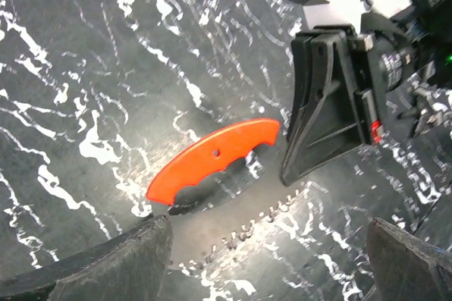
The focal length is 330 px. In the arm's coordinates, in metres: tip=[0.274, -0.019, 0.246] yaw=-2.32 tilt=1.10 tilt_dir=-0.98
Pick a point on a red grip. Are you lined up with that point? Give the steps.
Red grip: pixel (226, 145)
Where the gripper would land if lowered vertically: (205, 231)
Error right in the image ≈ 0.009 m
Error up in the image ≈ 0.064 m
Image right, in the arm's axes = (cos(yaw), sin(yaw)) = (cos(-2.32), sin(-2.32)) = (-0.681, -0.732)
Image up, in the arm's axes = (-sin(yaw), cos(yaw)) = (0.732, -0.681)
Move = error right × image right + error up × image up = 0.009 × (-0.681, -0.732) + 0.064 × (0.732, -0.681) = (0.041, -0.050) m
Target = tip + move = (0.274, -0.019) + (0.041, -0.050) = (0.315, -0.069) m
Distance to move = √(0.041² + (-0.050)²) = 0.065 m
Lined up (within 0.02 m)? 0.065 ≥ 0.02, so no
